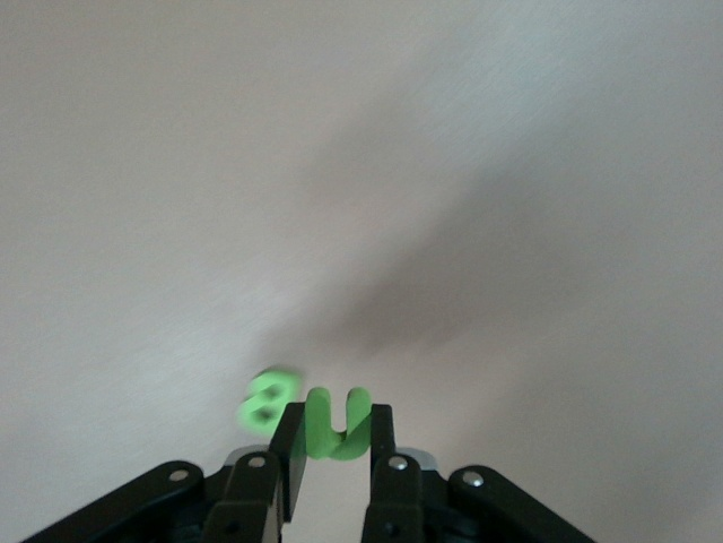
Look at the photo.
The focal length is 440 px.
* **point-to-point distance the spot at column 565, row 293–the green u-shaped letter at column 320, row 432 (cm):** 15.0
* **the green u-shaped letter at column 320, row 432 distance to camera (cm):** 15.3
* **depth to the spot at column 417, row 158 (cm):** 22.2
* **sensor-to-spot at column 673, row 134 distance (cm):** 22.7
* **Distance (the spot at column 347, row 341, the spot at column 601, row 147) (cm):** 16.6
